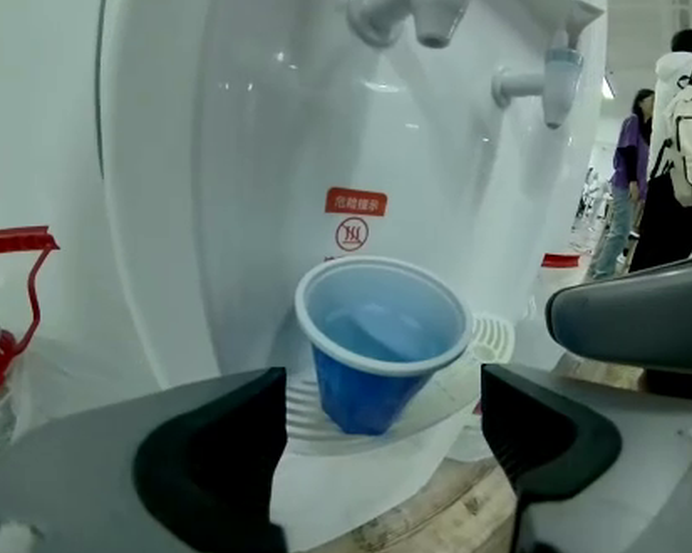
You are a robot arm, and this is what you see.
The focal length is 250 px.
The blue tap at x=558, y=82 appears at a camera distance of 89 mm.
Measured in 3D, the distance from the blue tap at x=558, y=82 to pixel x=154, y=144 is 202 mm.
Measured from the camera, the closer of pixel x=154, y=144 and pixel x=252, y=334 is pixel x=154, y=144.
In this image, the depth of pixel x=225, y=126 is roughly 82 mm.
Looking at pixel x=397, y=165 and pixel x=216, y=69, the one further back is pixel x=397, y=165.
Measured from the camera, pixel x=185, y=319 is 109 mm away.
